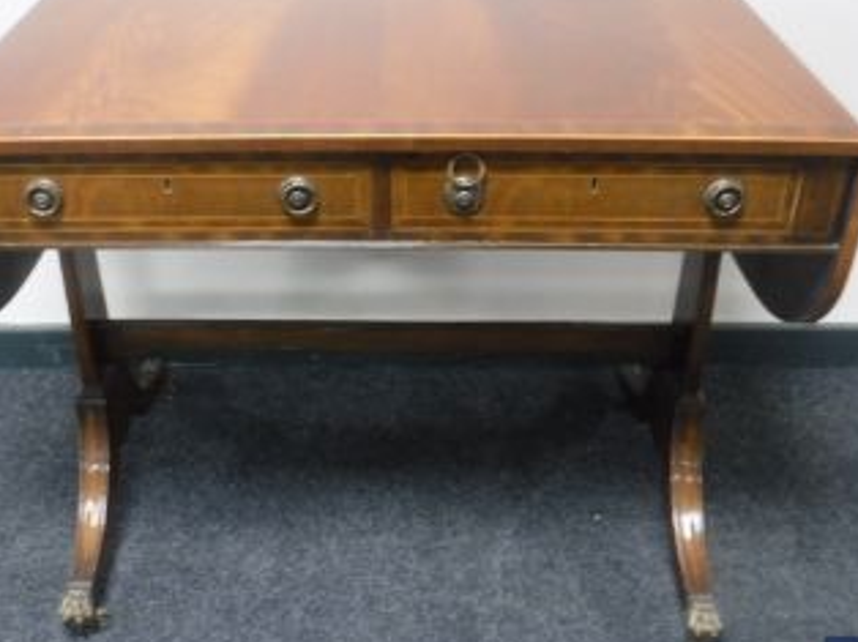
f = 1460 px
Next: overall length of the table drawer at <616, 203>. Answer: about 0.43 m
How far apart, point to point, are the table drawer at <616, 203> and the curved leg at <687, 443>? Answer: about 0.54 m
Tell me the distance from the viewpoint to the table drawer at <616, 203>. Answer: about 1.40 m
